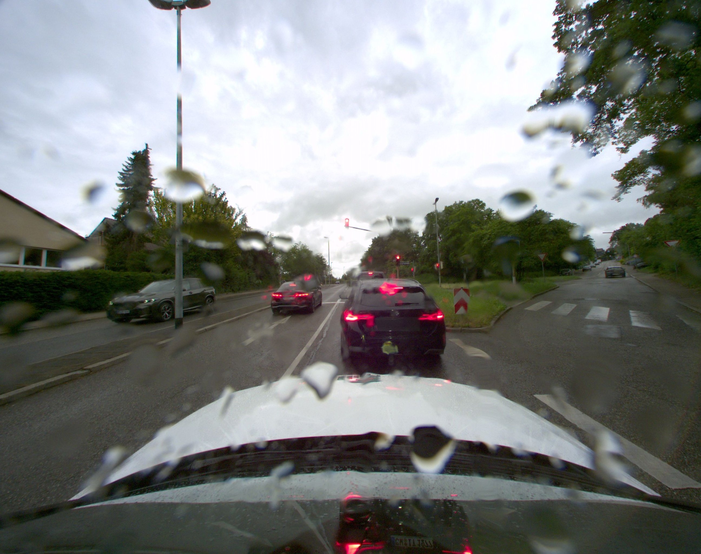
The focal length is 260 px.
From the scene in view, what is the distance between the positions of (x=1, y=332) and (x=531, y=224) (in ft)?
89.6

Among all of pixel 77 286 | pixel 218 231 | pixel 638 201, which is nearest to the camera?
pixel 77 286

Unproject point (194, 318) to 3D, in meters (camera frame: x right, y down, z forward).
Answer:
(-6.96, 1.82, 11.36)

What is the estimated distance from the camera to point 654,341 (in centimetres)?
548

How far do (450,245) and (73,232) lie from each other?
45969 mm

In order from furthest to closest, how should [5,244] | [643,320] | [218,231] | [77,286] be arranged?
[218,231] > [5,244] > [77,286] > [643,320]

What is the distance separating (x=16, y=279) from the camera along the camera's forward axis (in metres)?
11.1

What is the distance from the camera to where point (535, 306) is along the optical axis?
11.2 meters

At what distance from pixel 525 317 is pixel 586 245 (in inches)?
2542

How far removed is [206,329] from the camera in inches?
318

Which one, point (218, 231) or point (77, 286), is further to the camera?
point (218, 231)

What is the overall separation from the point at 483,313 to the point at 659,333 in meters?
3.69

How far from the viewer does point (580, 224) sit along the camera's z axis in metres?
57.0

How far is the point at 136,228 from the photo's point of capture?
2493 centimetres

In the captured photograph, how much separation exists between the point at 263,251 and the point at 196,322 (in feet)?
108

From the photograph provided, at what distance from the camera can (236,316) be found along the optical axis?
10236mm

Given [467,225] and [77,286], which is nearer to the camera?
[77,286]

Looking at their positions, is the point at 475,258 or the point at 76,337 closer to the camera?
the point at 76,337

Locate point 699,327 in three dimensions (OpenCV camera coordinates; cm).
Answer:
(853, 128, 650)

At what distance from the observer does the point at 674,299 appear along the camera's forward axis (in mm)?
11449

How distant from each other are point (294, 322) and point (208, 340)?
2.95 meters

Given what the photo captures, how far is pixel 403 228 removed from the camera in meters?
59.7

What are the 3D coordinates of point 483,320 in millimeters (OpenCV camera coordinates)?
(3688, 1293, 7539)
